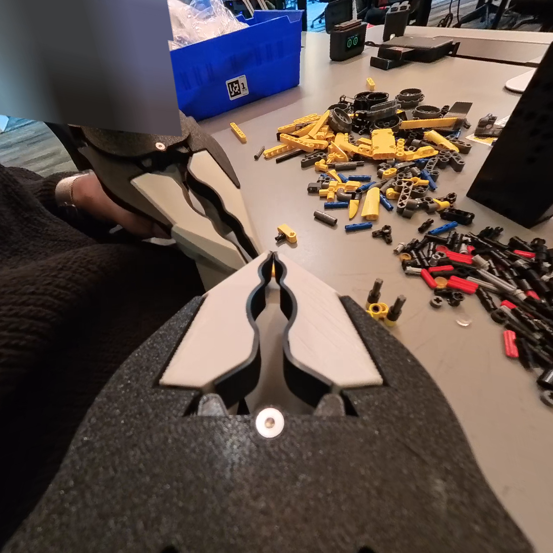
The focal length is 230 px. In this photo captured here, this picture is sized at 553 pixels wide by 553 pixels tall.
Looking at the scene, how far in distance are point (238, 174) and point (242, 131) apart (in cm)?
13.8

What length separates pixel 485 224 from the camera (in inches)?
7.64

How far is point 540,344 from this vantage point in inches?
5.22

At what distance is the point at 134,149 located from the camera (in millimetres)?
157

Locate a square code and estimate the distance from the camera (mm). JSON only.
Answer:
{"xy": [237, 87], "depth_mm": 437}

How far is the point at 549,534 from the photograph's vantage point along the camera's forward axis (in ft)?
0.310

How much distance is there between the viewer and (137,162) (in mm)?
163

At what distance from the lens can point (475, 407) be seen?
12.3cm

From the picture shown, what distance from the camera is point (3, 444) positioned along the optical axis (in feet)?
0.299

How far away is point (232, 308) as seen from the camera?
0.298 ft

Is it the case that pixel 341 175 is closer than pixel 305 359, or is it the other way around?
pixel 305 359

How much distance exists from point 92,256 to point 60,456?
11.1 cm

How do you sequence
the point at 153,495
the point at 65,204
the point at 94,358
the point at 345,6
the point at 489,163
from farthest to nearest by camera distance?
the point at 345,6
the point at 65,204
the point at 489,163
the point at 94,358
the point at 153,495

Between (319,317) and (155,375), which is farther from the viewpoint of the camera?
(319,317)

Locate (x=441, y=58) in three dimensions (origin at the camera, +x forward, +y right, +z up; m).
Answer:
(0.449, 0.319, 0.423)

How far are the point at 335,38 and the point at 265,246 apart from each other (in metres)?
0.601

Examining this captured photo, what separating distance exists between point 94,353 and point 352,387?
0.471 ft

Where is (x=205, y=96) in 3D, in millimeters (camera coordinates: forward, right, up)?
(424, -129, 330)
